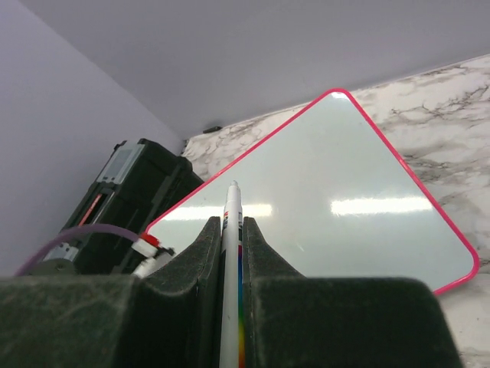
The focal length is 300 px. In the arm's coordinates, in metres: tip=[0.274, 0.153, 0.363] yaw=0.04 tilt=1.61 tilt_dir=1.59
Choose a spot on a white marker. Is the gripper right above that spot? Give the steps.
White marker: pixel (228, 348)
Spot straight below the gripper: (234, 225)
Offset right in the image ≈ 0.017 m
Offset up in the image ≈ -0.063 m
Image right, in the arm's axes = (cos(yaw), sin(yaw)) = (cos(0.04), sin(0.04)) = (0.999, 0.040)
Image up, in the arm's axes = (-sin(yaw), cos(yaw)) = (-0.040, 0.999)
Move = offset right × image right + offset up × image up = 0.017 × (0.999, 0.040) + (-0.063) × (-0.040, 0.999) = (0.020, -0.062) m
Target = tip + move = (0.274, 0.153) + (0.020, -0.062) = (0.294, 0.091) m
Length of the move = √(0.020² + (-0.062)²) = 0.065 m
Lined up (within 0.02 m)? 0.065 ≥ 0.02, so no
